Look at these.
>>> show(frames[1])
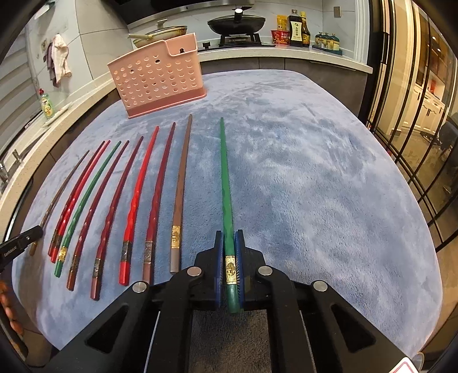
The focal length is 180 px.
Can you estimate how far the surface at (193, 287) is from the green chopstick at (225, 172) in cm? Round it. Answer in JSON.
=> {"result_cm": 12}
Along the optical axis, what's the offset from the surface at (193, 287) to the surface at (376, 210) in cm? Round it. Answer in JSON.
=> {"result_cm": 6}
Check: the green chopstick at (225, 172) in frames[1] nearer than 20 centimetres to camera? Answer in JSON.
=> {"result": true}
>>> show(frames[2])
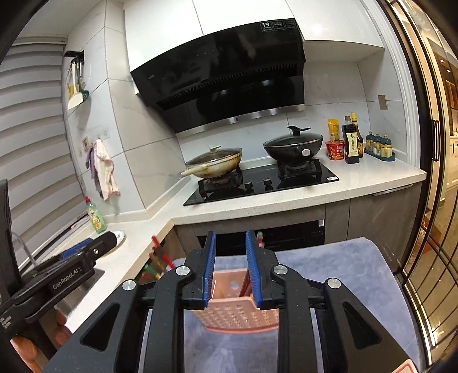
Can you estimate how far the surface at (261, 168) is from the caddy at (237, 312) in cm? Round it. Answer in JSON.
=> {"result_cm": 97}
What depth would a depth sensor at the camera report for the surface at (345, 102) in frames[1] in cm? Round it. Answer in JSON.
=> {"result_cm": 75}
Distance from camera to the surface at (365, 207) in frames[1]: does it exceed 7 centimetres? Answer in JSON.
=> {"result": true}
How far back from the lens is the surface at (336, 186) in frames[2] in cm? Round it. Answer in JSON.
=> {"result_cm": 65}
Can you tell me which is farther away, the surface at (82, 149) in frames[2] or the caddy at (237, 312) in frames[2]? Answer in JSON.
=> {"result": "surface at (82, 149) in frames[2]"}
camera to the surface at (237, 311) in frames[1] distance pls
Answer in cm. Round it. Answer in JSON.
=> {"result_cm": 9}
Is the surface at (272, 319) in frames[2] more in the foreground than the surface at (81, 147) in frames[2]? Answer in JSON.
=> {"result": true}
